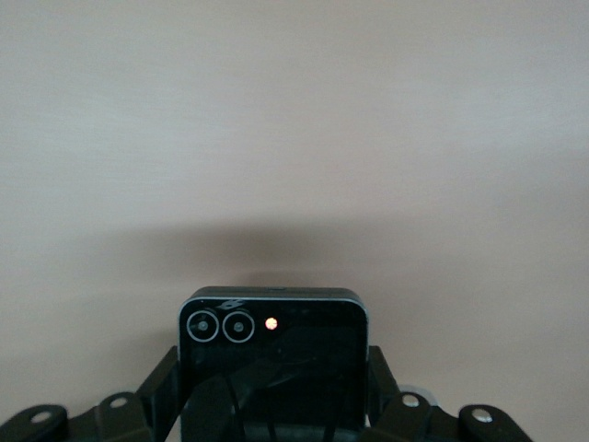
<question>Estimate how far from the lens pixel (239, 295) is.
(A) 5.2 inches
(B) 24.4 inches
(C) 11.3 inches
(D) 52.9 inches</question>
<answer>A</answer>
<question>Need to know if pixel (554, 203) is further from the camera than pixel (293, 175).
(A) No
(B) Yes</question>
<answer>B</answer>
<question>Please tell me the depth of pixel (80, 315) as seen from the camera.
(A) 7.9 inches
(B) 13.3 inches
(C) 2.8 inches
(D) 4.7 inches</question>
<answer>A</answer>
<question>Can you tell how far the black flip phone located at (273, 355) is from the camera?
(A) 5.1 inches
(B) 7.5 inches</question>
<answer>A</answer>
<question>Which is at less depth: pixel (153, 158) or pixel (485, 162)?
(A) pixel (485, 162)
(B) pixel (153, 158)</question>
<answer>B</answer>
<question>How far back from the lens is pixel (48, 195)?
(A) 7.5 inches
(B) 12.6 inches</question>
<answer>A</answer>
